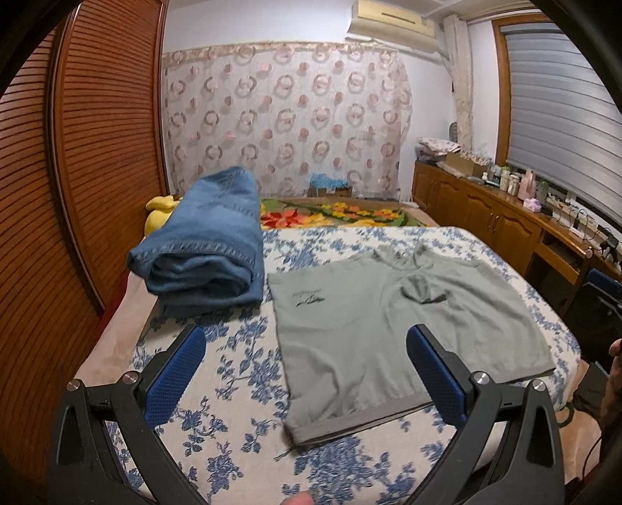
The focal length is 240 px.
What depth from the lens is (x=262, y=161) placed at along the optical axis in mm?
1899

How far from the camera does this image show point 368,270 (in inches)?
14.71

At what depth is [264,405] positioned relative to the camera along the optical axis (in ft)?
0.622

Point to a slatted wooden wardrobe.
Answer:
(78, 155)

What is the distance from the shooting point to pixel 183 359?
83 millimetres

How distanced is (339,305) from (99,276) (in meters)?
0.752

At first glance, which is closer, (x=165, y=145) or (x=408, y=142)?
(x=165, y=145)

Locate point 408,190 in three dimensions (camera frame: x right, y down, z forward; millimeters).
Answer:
(1012, -697, 2129)

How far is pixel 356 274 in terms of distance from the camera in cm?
36.7

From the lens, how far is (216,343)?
248 millimetres

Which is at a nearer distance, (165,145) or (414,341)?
(414,341)

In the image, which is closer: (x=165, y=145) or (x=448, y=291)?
(x=448, y=291)

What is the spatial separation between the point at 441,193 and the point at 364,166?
715mm

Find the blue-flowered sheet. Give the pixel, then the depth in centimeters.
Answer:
(233,373), 21.7 centimeters

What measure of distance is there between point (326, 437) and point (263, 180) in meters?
2.052

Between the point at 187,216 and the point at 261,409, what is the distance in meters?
0.232

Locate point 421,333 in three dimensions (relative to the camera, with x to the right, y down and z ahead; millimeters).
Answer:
(50, 31, 92)

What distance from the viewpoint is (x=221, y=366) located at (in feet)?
0.733

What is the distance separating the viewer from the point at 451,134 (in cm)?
176.6
